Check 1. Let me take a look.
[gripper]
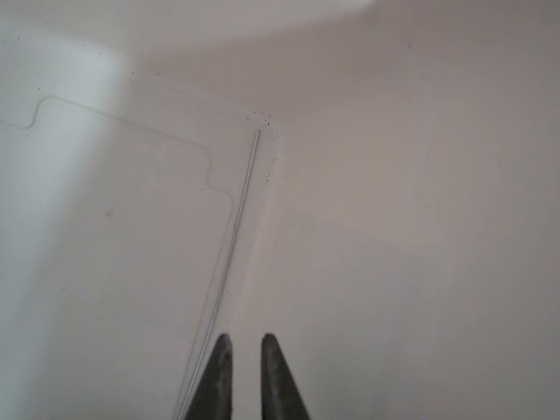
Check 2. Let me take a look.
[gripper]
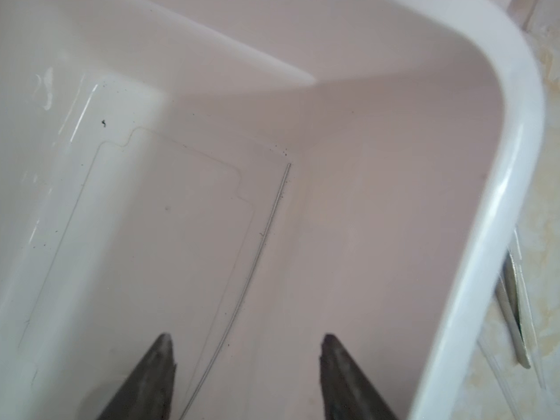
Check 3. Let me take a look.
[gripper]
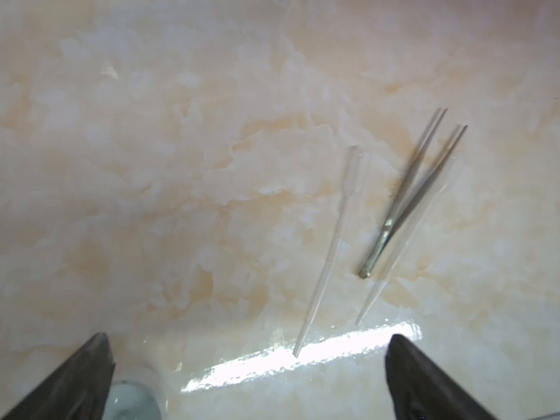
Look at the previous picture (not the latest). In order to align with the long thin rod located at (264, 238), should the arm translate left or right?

right

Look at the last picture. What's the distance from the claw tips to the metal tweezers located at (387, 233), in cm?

15.7 cm

